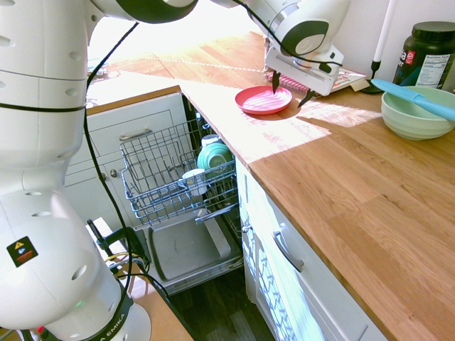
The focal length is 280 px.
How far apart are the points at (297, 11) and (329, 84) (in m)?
0.230
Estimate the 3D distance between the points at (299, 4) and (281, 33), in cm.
6.3
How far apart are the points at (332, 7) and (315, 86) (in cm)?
21.8
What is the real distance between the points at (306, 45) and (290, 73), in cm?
17.8
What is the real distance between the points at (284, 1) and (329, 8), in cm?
9.1
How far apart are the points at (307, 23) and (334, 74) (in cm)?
18.9
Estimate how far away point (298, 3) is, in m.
0.551
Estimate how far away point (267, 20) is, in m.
0.580
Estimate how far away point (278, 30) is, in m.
0.564
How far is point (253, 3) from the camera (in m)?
0.587
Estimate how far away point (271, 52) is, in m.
0.742
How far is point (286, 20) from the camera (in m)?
0.549
